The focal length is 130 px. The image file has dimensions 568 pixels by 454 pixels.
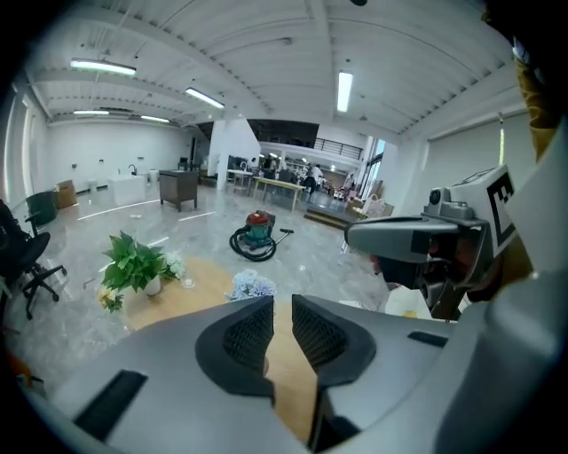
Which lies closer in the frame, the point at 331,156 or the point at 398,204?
the point at 398,204

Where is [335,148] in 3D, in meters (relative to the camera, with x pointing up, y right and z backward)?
(3.810, 2.438, -5.555)

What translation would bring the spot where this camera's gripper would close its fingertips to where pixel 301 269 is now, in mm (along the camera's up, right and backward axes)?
(-441, 211, -1486)

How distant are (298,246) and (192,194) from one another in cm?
235.3

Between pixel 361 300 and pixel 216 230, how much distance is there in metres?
2.197

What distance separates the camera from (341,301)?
1220 mm

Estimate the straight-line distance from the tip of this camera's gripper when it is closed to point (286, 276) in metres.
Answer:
1.404

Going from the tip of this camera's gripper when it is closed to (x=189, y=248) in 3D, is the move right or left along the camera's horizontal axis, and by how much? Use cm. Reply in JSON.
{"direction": "left", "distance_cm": 115.7}

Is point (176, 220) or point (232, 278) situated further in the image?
point (176, 220)

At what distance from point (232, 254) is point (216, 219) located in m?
1.095

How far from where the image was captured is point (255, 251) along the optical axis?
1.689 meters

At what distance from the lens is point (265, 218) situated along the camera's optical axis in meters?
1.729

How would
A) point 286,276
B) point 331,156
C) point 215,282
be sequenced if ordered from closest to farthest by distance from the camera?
point 215,282 < point 286,276 < point 331,156

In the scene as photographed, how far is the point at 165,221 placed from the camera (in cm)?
183.4

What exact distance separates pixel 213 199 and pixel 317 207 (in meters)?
2.980

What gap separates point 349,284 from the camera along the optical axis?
1.484m

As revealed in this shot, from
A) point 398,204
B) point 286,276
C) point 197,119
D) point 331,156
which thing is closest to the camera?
point 286,276

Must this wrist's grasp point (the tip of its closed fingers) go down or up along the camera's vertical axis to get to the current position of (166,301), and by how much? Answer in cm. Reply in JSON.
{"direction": "down", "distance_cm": 25.8}

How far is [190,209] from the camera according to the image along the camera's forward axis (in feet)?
8.106

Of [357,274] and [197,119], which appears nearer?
[357,274]

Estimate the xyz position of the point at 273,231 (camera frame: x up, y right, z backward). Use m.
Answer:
(-0.053, -0.170, -2.365)

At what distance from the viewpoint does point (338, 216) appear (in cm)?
348.3

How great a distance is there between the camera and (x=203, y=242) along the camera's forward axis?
162.3 centimetres

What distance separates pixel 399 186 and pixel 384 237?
370.6 cm

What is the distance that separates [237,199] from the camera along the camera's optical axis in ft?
12.626

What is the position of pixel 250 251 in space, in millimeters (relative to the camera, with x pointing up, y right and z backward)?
(-288, -417, -1670)

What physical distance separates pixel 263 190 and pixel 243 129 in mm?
3002
